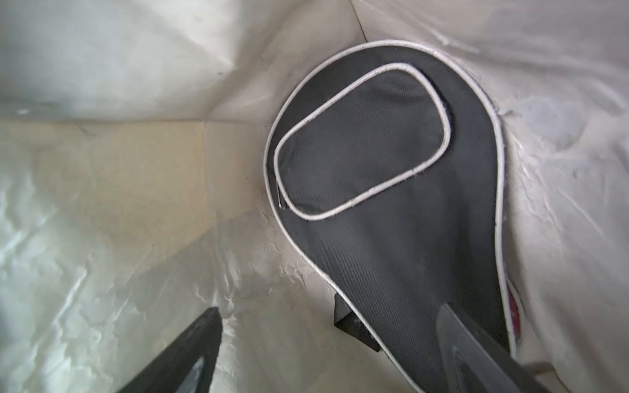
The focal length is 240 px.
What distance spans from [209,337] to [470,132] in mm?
201

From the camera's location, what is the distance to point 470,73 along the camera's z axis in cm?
16.3

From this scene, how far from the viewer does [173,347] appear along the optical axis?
8.0 cm

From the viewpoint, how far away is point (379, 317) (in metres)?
0.227

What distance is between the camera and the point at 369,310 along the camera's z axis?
0.757ft

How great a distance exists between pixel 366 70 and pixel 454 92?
0.230ft

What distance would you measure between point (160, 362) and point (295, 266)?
0.657ft

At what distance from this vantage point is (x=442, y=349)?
9.2 centimetres

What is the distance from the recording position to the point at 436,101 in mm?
175

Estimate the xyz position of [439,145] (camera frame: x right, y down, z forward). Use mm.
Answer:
(99, -38, 183)

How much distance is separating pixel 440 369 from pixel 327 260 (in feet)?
0.436

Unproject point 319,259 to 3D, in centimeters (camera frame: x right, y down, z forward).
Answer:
(0.6, 6.2, 25.2)

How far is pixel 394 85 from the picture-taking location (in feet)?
0.613

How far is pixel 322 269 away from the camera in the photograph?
252 millimetres

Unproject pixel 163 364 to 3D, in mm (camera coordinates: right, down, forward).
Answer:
(-47, 48, 75)

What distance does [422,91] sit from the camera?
179 millimetres
